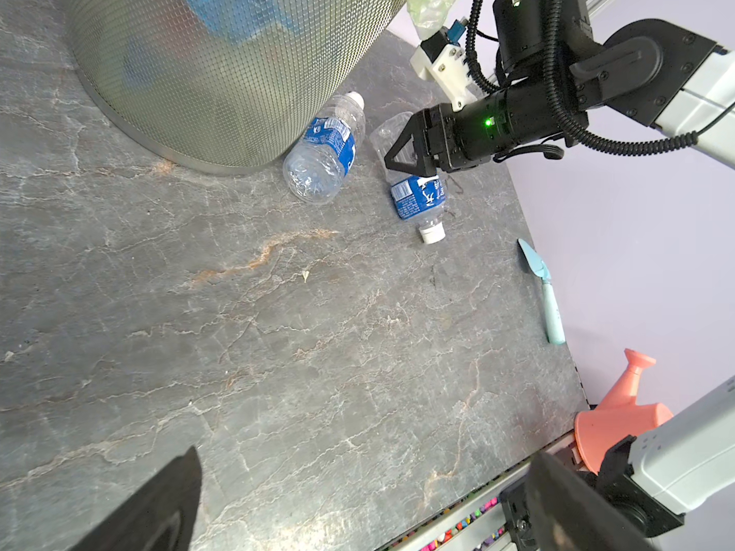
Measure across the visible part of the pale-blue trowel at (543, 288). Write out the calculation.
Physical span: about 17.9 cm
Edges: (530, 245), (560, 343)
Span in the image = sqrt((560 - 530)^2 + (343 - 245)^2) = 102 px
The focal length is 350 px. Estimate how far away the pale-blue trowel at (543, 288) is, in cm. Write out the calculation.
Distance from the camera = focal length * physical span / span in the image = 350 * 17.9 / 102 = 61.4 cm
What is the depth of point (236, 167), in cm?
34.3
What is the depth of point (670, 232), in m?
0.620
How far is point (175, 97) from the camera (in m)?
0.262
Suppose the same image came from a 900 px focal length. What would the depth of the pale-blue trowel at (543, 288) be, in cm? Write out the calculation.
Distance from the camera = focal length * physical span / span in the image = 900 * 17.9 / 102 = 157.9 cm
